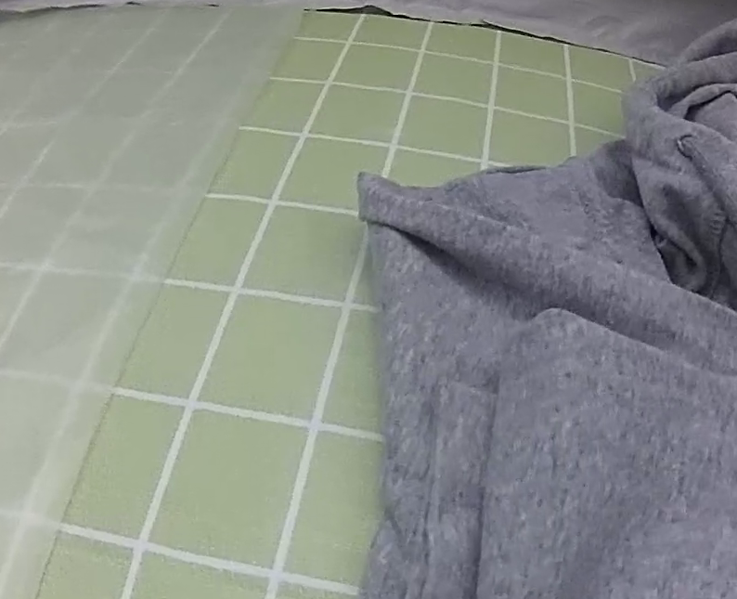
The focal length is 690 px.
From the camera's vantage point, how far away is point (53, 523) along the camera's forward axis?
0.576ft

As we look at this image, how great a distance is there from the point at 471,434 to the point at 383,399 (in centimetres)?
3.9

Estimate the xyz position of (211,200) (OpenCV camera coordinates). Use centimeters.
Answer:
(-6.1, -4.1, 26.7)

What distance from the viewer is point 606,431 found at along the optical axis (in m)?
0.163

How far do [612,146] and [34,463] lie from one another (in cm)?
24.4

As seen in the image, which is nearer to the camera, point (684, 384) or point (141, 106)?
point (684, 384)

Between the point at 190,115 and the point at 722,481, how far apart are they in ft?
0.863

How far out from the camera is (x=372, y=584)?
0.509 feet

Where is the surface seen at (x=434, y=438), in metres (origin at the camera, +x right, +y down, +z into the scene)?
(0.017, 0.035, 0.174)

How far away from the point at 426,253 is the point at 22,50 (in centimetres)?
30.6

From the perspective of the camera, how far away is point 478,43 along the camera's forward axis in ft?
1.210

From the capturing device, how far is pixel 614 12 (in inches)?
14.79

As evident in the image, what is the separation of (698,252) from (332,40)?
0.224 metres

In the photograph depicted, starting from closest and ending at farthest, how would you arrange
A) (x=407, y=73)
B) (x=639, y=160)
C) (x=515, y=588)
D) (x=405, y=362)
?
1. (x=515, y=588)
2. (x=405, y=362)
3. (x=639, y=160)
4. (x=407, y=73)

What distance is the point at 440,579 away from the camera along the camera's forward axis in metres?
0.149

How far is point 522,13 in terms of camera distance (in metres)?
0.382

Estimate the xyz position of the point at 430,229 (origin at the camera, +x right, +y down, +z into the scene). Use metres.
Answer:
(0.019, -0.022, 0.215)

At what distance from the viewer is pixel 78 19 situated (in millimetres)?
390

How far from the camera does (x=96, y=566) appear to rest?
0.168m

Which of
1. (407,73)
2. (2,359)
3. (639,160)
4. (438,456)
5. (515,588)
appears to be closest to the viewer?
(515,588)

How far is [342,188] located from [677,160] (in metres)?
0.127

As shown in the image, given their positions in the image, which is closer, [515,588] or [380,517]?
[515,588]

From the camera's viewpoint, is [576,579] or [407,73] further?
[407,73]
